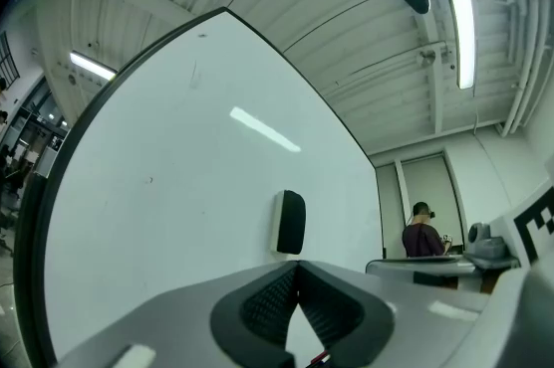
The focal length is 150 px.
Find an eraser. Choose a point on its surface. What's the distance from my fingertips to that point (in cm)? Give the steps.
Where the fingertips would meet: pixel (310, 259), depth ≈ 11.0 cm
Eraser: pixel (289, 222), depth ≈ 24.5 cm
Forward = object depth - fingertip depth = 24.5 - 11.0 = 13.5 cm
Right of the fingertips ≈ -2.5 cm
Down from the fingertips ≈ 0.0 cm
Straight-line distance = √(forward² + right² + down²) = √(13.5² + (-2.5)² + 0.0²) = 13.7 cm
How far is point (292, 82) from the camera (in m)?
0.393
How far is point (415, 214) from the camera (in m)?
1.425
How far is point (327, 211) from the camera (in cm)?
39.2
